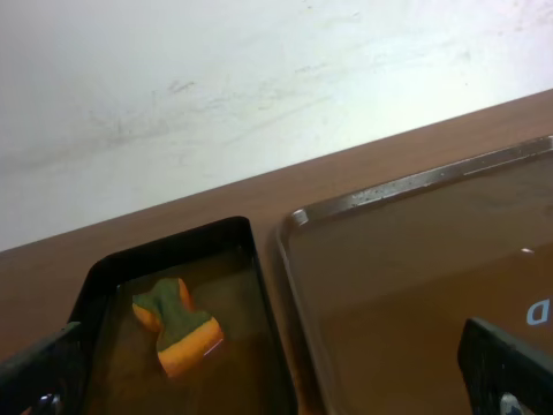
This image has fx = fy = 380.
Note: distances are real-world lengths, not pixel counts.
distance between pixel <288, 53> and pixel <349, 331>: 0.411 metres.
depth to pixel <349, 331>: 0.304 metres.
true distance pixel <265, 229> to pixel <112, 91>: 0.302 metres.
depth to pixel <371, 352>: 0.282 metres.
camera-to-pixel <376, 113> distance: 0.615 metres.
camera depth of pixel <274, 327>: 0.313 metres.
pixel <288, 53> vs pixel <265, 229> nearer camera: Pixel <265, 229>.
